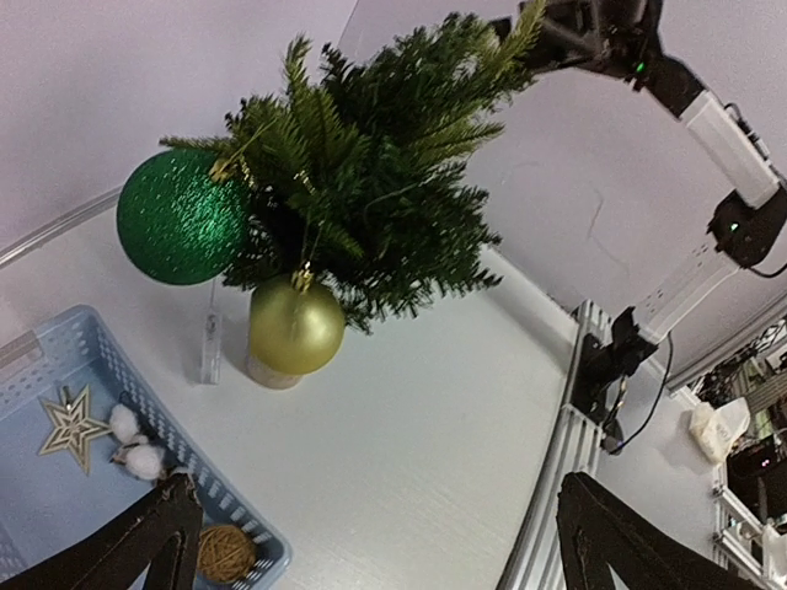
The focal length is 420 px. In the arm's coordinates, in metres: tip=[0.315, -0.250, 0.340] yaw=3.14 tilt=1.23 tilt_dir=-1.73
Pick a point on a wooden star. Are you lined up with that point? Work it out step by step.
Wooden star: at (73, 425)
Going straight down, the gripper lands at: (243, 565)
Gap right in the picture ≈ -0.188 m
Gap up in the picture ≈ 0.095 m
Picture right, in the arm's axes = (cos(yaw), sin(yaw)) = (cos(3.14), sin(3.14)) = (-1.000, 0.002)
Picture up, in the arm's axes = (-sin(yaw), cos(yaw)) = (-0.002, -1.000)
Move = gap right * picture right + gap up * picture up = -0.188 * (-1.000, 0.002) + 0.095 * (-0.002, -1.000) = (0.188, -0.095) m
New position = tip + move = (0.315, -0.250) + (0.188, -0.095) = (0.503, -0.345) m
Length of the move = sqrt(0.188^2 + (-0.095)^2) = 0.211 m
Lined up (within 0.02 m)? 0.211 >= 0.02, so no
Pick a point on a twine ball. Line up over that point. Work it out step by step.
Twine ball: at (223, 554)
Going straight down, the gripper lands at: (243, 565)
Gap right in the picture ≈ -0.018 m
Gap up in the picture ≈ 0.006 m
Picture right, in the arm's axes = (cos(yaw), sin(yaw)) = (cos(3.14), sin(3.14)) = (-1.000, 0.002)
Picture up, in the arm's axes = (-sin(yaw), cos(yaw)) = (-0.002, -1.000)
Move = gap right * picture right + gap up * picture up = -0.018 * (-1.000, 0.002) + 0.006 * (-0.002, -1.000) = (0.018, -0.006) m
New position = tip + move = (0.315, -0.250) + (0.018, -0.006) = (0.333, -0.256) m
Length of the move = sqrt(0.018^2 + (-0.006)^2) = 0.019 m
Lined up to begin with (within 0.02 m)? 0.019 < 0.02, so yes
